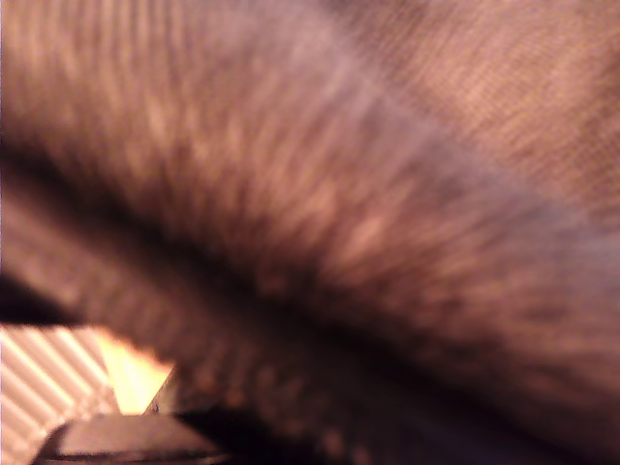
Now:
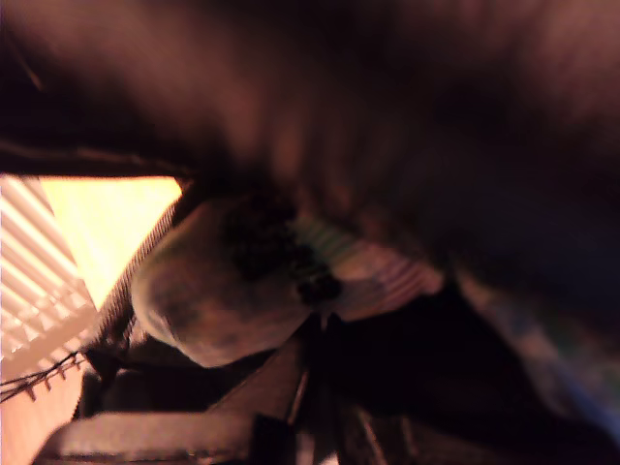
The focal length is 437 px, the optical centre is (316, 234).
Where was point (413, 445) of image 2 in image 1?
on the gripper
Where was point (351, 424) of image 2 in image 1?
on the gripper
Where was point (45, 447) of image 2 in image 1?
on the gripper
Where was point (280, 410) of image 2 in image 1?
on the gripper
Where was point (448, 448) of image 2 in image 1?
on the gripper
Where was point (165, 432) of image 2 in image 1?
on the gripper
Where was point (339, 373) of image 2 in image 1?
on the gripper
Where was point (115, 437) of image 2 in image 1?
on the gripper
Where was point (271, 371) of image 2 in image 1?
on the gripper
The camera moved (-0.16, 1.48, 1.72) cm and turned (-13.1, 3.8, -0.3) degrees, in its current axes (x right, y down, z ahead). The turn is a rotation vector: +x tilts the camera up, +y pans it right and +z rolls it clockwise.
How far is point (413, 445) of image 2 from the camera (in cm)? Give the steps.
In image 1: it moves with the camera, so can't triangulate
Estimated depth ≈ 5.3 cm
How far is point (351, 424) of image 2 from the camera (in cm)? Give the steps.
In image 1: it moves with the camera, so can't triangulate
Estimated depth ≈ 9.0 cm
